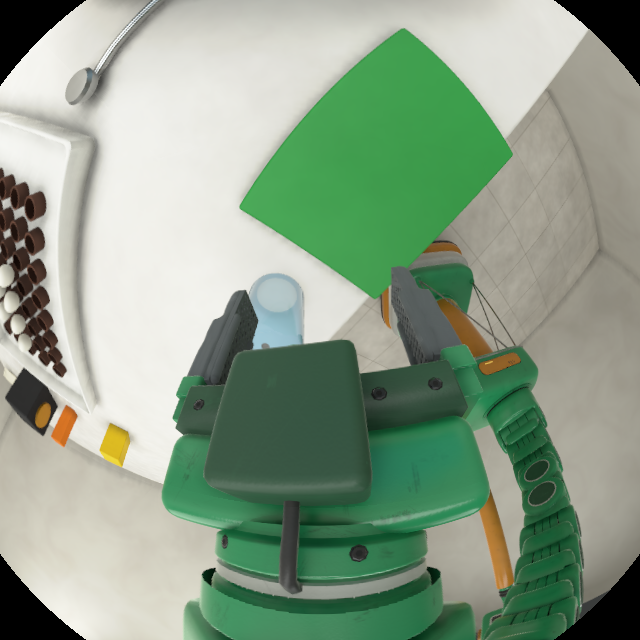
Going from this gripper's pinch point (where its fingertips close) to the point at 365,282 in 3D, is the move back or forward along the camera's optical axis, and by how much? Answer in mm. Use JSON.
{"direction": "forward", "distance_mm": 126}

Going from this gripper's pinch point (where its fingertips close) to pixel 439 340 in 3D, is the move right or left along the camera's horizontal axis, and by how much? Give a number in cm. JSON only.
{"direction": "right", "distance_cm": 4.9}

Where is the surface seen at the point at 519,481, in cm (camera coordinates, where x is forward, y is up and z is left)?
(30.6, -35.5, -43.9)

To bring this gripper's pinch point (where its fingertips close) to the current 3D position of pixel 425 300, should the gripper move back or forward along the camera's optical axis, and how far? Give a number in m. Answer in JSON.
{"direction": "back", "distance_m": 0.047}

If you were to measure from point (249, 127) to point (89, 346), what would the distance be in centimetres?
51.5

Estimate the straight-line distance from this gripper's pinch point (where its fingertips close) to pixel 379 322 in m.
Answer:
1.338

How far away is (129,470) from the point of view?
1.013 metres

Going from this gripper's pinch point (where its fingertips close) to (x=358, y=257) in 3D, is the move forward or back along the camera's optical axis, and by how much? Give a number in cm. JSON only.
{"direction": "forward", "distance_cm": 10.6}

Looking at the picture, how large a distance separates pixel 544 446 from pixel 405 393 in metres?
0.649

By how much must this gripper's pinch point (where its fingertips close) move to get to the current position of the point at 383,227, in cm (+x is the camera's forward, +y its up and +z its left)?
(8.4, 8.5, -6.9)

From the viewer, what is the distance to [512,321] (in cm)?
153.3

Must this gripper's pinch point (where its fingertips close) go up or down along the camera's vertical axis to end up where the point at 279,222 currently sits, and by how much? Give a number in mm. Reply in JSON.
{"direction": "up", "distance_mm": 85}

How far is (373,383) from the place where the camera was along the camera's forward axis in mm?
70

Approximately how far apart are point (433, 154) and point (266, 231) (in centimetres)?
20.4

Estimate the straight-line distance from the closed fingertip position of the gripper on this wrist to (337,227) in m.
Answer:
0.118

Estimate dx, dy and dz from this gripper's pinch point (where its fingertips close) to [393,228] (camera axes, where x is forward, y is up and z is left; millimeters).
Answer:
(85, 85, -81)

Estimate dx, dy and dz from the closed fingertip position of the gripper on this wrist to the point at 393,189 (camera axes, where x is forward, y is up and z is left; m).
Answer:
(0.058, 0.119, -0.077)

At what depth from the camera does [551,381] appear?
1.302 meters

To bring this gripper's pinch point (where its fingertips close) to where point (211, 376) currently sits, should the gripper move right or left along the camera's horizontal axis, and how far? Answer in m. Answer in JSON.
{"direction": "left", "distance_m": 0.049}

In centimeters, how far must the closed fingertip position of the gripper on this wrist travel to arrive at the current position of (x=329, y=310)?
16.6
